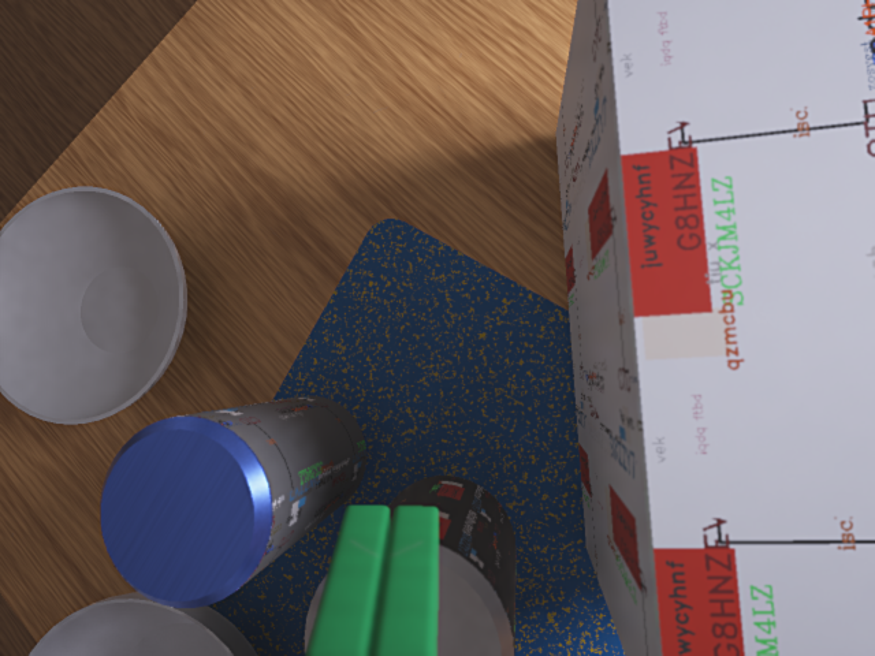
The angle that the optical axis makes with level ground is 80 degrees.
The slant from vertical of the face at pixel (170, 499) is 90 degrees.
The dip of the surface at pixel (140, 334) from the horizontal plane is 2 degrees.
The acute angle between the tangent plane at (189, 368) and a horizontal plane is 0 degrees.
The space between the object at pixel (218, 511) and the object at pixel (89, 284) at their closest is 2.1 in.
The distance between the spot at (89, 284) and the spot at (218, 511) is 8.9 in.
